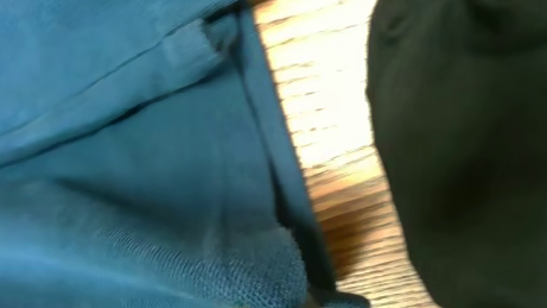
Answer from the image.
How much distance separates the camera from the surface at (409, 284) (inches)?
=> Around 5.5 inches.
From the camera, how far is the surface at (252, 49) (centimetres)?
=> Around 14.7 centimetres.
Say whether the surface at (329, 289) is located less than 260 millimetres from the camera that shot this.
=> Yep.
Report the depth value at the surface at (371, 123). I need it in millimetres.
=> Around 135 millimetres.
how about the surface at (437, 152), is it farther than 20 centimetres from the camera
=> Nope.
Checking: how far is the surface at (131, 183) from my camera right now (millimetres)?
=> Around 166 millimetres.
